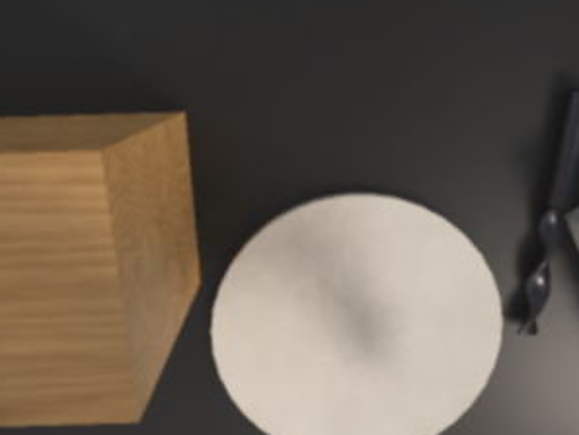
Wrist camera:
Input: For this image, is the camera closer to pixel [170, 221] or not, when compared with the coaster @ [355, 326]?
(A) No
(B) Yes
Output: B
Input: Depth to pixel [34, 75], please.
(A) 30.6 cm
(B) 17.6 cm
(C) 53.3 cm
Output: B
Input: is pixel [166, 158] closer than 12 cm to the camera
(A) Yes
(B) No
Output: B
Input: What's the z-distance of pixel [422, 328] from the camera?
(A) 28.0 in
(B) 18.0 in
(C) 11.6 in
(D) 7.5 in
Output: D
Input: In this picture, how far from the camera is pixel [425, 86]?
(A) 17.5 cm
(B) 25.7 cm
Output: A
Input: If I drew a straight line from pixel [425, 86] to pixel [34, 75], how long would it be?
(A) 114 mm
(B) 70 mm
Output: A
